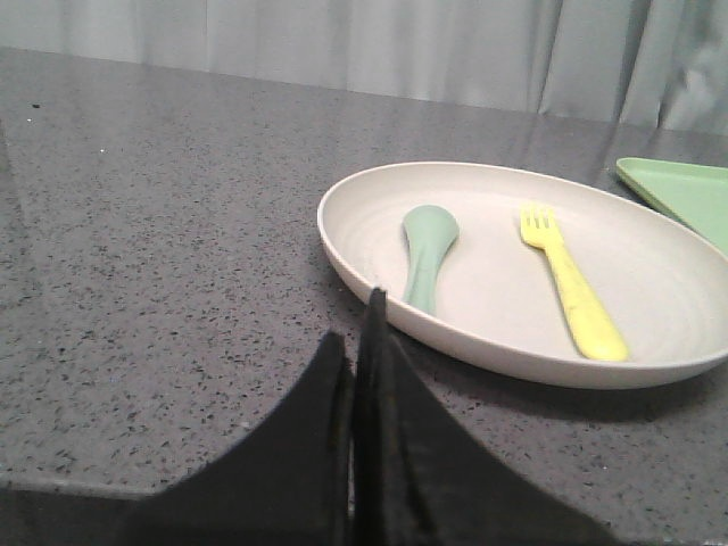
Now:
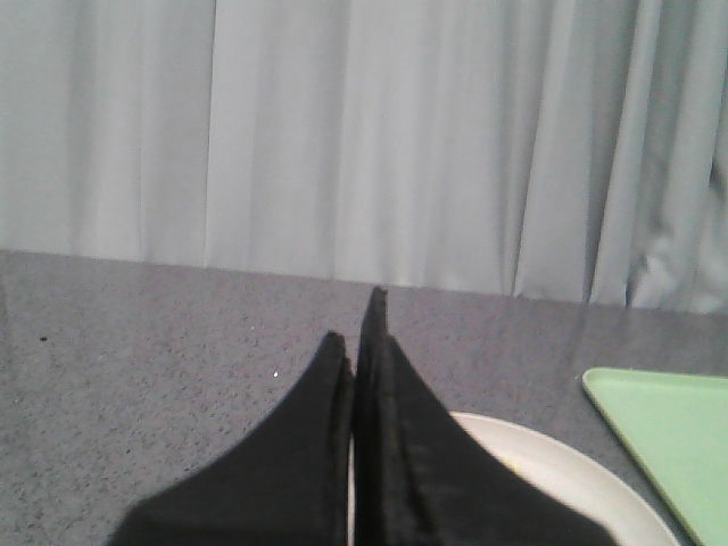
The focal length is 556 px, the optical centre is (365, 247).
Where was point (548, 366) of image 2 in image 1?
[578, 161]
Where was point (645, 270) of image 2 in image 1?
[683, 87]
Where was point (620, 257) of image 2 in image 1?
[658, 70]
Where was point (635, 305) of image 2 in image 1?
[667, 126]
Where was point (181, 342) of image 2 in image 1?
[185, 121]
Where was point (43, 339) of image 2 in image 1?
[36, 108]
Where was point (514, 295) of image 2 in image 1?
[540, 111]
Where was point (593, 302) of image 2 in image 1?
[623, 121]
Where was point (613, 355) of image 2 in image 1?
[646, 157]
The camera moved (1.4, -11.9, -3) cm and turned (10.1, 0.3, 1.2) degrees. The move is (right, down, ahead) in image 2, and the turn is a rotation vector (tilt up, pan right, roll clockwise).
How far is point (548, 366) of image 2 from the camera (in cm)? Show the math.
In image 1: (578, 161)
Lens distortion: small
Corrected for the turn = (578, 161) rotated by (-10.1, -0.3, -1.2) degrees = (571, 255)
Parallax in y = 255 - 366 = -111 px
Pixels from centre = 255 - 247 = 8 px
Depth = (focal length * move down - pixels from centre * move ahead) / parallax = (556 * (-11.9) - 8 * (-3)) / (-111) = (-6616.4 - (-24)) / (-111) = -6592.4 / (-111) = 59.4 cm
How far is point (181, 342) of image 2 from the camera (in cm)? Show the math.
In image 1: (185, 121)
Lens distortion: small
Corrected for the turn = (185, 121) rotated by (-10.1, -0.3, -1.2) degrees = (184, 225)
Parallax in y = 225 - 342 = -117 px
Pixels from centre = 225 - 247 = -22 px
Depth = (focal length * move down - pixels from centre * move ahead) / parallax = (556 * (-11.9) - (-22) * (-3)) / (-117) = (-6616.4 - 66) / (-117) = -6682.4 / (-117) = 57.1 cm
